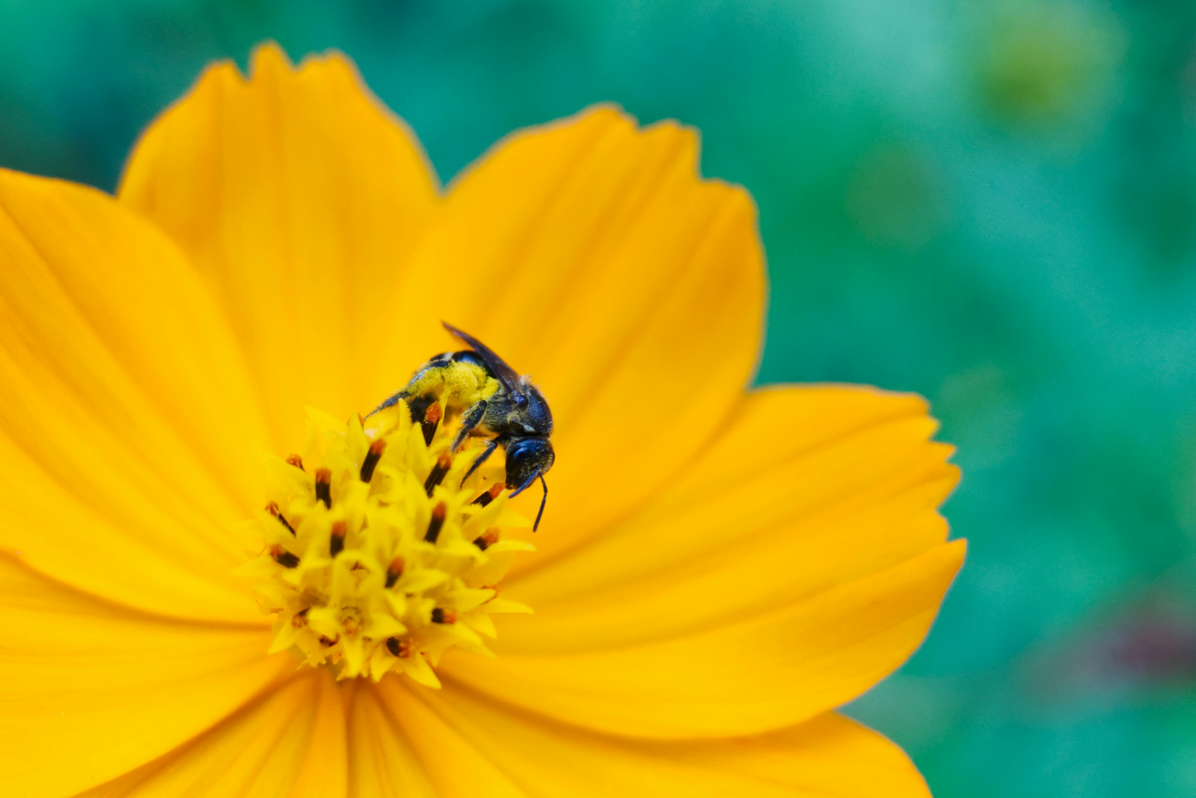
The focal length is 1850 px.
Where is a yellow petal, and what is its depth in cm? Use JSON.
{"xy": [734, 663], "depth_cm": 8.0}
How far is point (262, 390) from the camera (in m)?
0.083
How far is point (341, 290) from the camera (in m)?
0.086
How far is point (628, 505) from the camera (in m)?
0.083
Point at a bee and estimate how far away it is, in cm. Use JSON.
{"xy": [485, 410], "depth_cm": 8.0}
